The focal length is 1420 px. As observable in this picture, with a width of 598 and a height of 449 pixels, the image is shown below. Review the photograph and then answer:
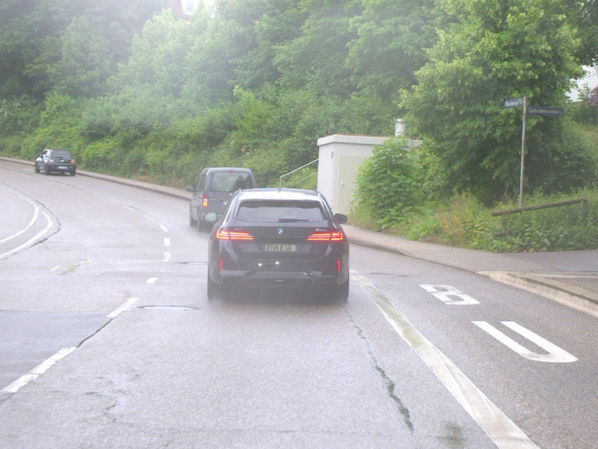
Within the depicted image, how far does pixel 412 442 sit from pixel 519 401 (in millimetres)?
2122

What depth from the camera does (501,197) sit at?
38354 mm

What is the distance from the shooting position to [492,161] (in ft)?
122

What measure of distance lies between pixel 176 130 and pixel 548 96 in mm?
42991

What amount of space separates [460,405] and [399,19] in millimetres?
48600

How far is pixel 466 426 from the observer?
9.45m

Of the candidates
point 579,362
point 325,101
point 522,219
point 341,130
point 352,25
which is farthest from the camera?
point 352,25

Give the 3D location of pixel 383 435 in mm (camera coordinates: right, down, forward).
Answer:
(538, 1340, 9080)

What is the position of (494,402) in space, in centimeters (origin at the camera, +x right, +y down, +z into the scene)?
(147, 132, 1066)

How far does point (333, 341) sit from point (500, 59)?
22834 mm

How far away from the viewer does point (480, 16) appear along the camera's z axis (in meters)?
45.1

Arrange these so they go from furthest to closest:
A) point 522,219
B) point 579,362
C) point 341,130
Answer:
point 341,130, point 522,219, point 579,362

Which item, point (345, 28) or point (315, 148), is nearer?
point (315, 148)

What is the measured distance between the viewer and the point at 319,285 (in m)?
17.8

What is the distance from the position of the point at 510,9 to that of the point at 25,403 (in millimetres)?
28386

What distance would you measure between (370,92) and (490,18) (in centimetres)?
2198

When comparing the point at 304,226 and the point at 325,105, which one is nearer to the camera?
the point at 304,226

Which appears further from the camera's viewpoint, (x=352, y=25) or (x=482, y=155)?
(x=352, y=25)

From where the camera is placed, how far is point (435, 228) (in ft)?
118

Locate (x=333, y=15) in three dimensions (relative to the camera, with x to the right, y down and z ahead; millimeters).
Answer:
(1548, -9316, 63997)

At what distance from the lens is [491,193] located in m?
38.6

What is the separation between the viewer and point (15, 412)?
31.4 ft

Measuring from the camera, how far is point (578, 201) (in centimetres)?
3318
